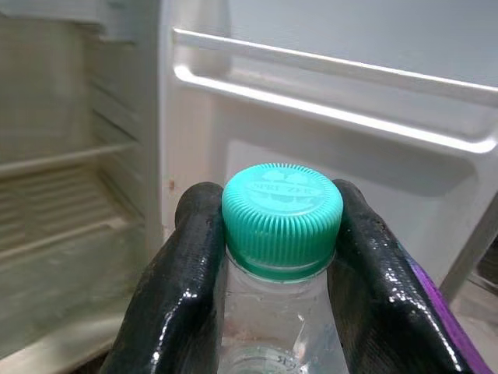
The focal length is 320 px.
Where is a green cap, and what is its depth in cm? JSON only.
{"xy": [282, 208], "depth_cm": 7.2}
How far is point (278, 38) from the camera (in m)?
0.34
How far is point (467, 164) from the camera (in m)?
0.27
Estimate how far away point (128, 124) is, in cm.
60.4
